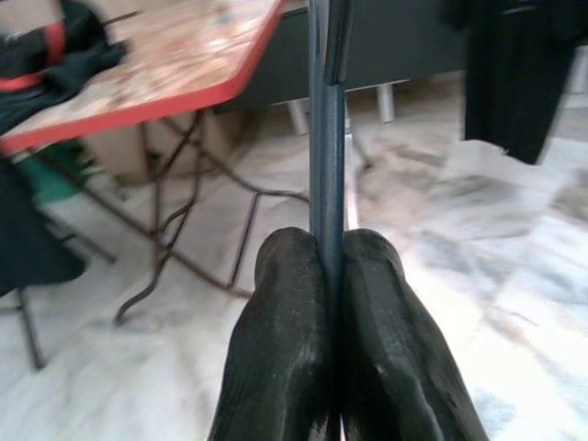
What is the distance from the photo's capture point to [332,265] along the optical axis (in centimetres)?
7.8

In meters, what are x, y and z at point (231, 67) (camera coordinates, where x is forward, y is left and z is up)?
(0.436, 0.079, 0.182)

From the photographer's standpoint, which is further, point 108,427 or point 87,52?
point 108,427

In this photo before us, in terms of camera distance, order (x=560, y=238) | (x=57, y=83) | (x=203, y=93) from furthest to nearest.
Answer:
(x=560, y=238)
(x=57, y=83)
(x=203, y=93)

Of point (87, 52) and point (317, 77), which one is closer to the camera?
point (317, 77)

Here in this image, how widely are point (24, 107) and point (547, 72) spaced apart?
0.998m

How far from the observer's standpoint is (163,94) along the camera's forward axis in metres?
0.422

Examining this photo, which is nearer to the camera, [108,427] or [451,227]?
[108,427]

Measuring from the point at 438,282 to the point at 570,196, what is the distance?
0.486 m

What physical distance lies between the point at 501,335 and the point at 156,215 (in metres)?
0.807

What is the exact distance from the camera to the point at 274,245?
3.26 inches

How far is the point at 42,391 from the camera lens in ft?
3.176

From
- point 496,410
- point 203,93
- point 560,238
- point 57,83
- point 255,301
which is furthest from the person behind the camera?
point 560,238

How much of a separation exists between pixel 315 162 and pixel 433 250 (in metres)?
1.018

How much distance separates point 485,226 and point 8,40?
1123mm

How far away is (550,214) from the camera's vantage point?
102.1cm

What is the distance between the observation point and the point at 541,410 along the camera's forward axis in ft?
2.301

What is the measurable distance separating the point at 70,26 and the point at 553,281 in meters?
1.115

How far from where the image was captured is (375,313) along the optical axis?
63mm

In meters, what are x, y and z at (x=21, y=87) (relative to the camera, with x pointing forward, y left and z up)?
(0.536, 0.403, 0.195)

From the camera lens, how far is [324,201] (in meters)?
0.084

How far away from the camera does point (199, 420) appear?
2.701ft

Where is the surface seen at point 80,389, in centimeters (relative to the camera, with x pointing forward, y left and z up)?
(94.4, 55.8, -43.0)
